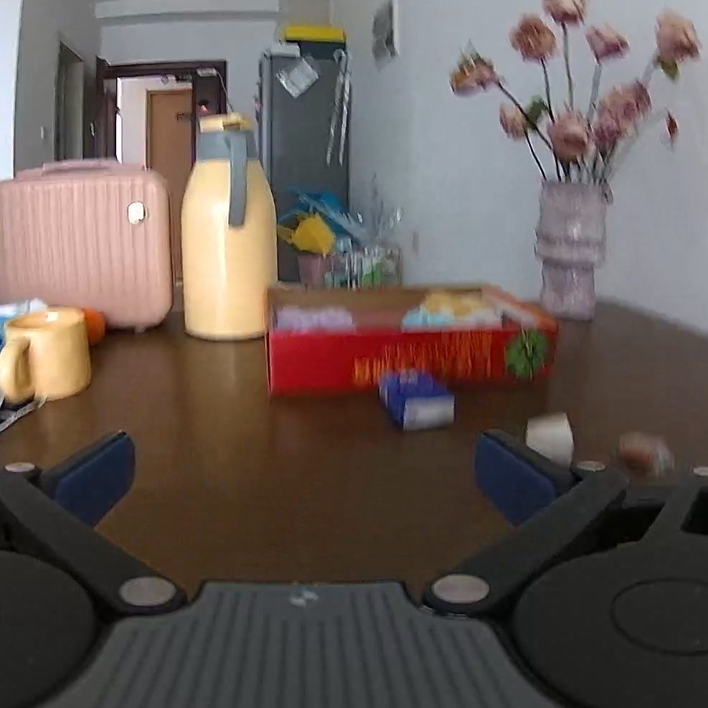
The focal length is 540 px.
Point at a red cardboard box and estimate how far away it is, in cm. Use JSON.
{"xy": [411, 358], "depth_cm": 55.1}
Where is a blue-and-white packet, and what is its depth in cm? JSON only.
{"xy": [416, 399], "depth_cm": 47.9}
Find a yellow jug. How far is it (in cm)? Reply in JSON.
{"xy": [229, 232], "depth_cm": 71.8}
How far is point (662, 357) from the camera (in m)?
0.64
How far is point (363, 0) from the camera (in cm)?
284.8
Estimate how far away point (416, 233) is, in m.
2.29
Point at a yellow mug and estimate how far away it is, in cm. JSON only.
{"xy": [46, 354], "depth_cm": 51.3}
